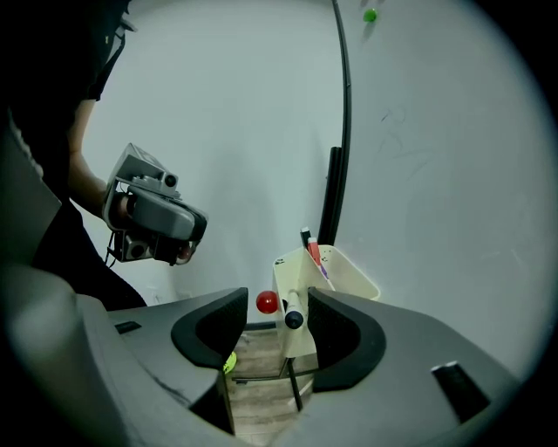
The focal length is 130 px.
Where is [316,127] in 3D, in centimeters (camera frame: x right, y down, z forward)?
(18.4, -47.6, 56.7)

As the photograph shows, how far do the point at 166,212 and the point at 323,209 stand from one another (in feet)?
0.724

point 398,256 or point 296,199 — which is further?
point 296,199

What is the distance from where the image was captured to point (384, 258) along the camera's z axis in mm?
115

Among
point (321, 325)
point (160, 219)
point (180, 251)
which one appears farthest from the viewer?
point (180, 251)

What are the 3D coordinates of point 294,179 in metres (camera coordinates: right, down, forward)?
(0.072, -0.207, 0.624)

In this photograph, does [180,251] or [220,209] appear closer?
[180,251]

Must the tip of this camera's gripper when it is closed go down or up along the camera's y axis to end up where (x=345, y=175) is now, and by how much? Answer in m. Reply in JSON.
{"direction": "up", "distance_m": 0.124}

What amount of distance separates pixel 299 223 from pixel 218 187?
44.4 cm

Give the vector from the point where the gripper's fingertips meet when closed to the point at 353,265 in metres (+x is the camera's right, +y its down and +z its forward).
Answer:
(0.106, 0.006, 0.053)

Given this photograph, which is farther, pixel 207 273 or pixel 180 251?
pixel 207 273

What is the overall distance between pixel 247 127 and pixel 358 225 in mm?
630

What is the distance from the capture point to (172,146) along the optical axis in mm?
488

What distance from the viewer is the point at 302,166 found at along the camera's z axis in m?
0.612

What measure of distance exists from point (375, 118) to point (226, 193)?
60.4 cm

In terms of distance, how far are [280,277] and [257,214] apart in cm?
46.7

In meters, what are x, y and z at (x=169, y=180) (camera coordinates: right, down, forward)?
(-0.159, -0.060, 0.154)

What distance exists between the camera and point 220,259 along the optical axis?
0.670 metres

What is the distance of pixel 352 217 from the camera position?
17.2 cm

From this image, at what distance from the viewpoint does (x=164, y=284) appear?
25.55 inches

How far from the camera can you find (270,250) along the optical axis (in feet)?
2.298

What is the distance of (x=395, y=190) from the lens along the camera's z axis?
0.104 meters

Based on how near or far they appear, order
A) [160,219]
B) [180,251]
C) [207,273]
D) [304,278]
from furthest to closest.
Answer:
[207,273] → [304,278] → [180,251] → [160,219]

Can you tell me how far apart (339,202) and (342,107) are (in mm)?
734

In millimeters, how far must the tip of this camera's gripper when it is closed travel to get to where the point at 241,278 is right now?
705

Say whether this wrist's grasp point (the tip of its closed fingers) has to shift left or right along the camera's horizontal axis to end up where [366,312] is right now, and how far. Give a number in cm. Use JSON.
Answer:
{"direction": "right", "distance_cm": 5.0}

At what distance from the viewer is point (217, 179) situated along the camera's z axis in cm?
57.1
